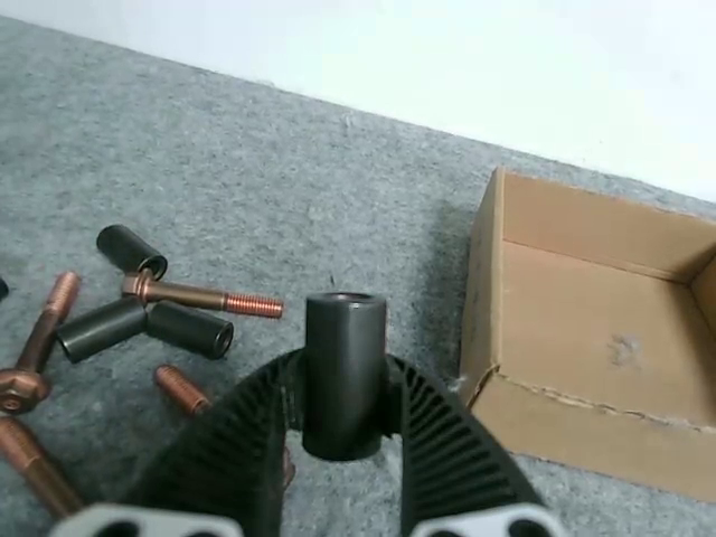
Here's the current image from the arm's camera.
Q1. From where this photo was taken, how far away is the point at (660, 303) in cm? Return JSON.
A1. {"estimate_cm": 30.7}

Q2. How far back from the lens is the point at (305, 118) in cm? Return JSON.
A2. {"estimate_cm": 41.3}

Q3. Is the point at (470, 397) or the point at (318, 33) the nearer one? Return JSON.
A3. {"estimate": "point at (470, 397)"}

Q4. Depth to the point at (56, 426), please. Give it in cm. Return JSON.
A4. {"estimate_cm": 19.5}

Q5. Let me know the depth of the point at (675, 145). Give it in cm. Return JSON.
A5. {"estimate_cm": 40.8}

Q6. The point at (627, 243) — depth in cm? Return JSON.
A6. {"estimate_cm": 31.3}

